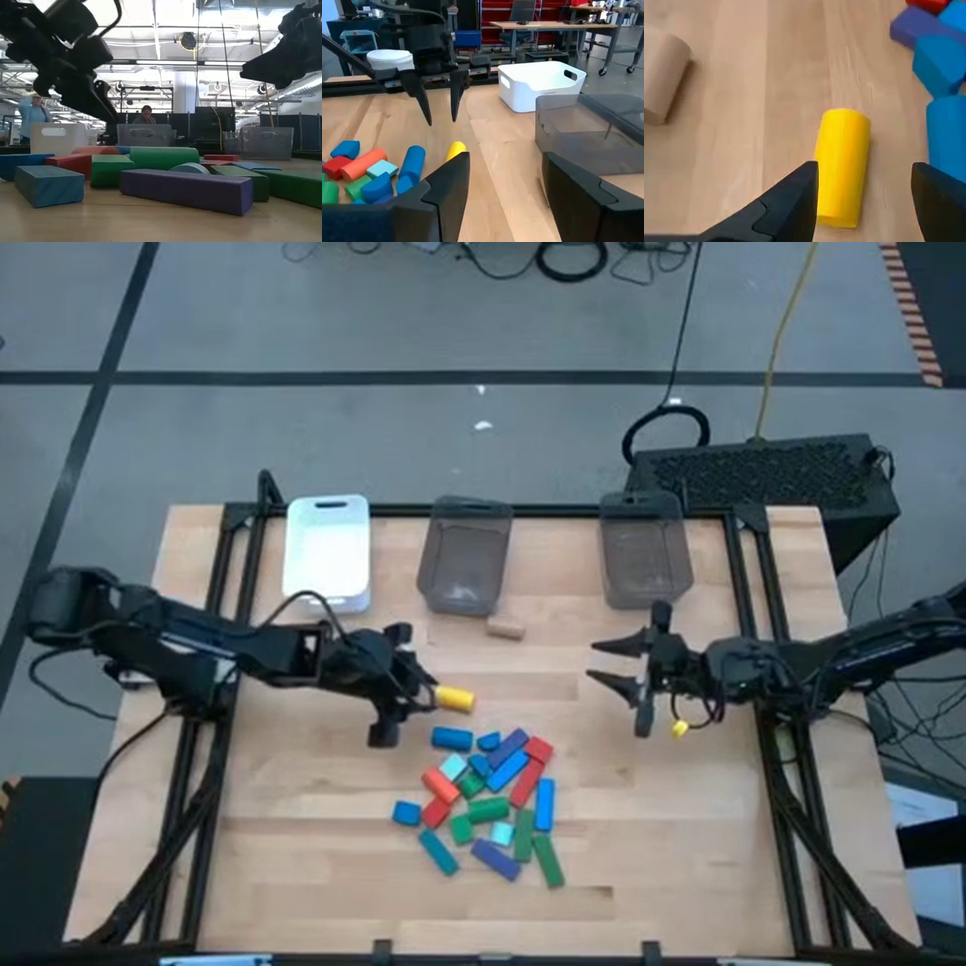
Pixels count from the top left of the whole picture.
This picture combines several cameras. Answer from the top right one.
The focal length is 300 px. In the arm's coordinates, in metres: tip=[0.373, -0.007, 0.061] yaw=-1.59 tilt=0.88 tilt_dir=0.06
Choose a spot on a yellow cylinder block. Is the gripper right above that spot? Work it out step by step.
Yellow cylinder block: pixel (842, 178)
Going straight down, the gripper lands at: (871, 222)
Gap right in the picture ≈ -0.013 m
Gap up in the picture ≈ 0.019 m
Picture right, in the arm's axes = (cos(yaw), sin(yaw)) = (cos(-1.59), sin(-1.59)) = (-0.019, -1.000)
Picture up, in the arm's axes = (-sin(yaw), cos(yaw)) = (1.000, -0.019)
Move = gap right × picture right + gap up × picture up = -0.013 × (-0.019, -1.000) + 0.019 × (1.000, -0.019) = (0.019, 0.013) m
Target = tip + move = (0.373, -0.007) + (0.019, 0.013) = (0.392, 0.006) m
Length of the move = √(0.019² + 0.013²) = 0.023 m
Lined up (within 0.02 m)? 0.023 ≥ 0.02, so no
